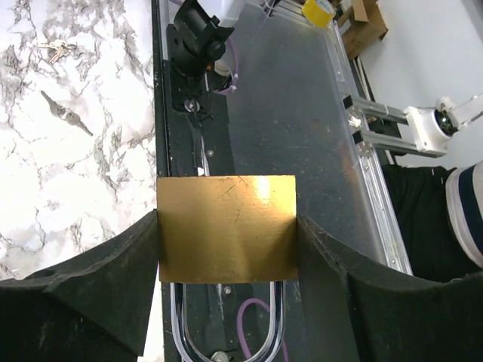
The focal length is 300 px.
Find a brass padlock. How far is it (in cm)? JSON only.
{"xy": [227, 226], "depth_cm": 13.4}
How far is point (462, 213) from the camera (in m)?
0.810
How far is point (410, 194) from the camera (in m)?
0.965
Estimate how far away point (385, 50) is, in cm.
249.1
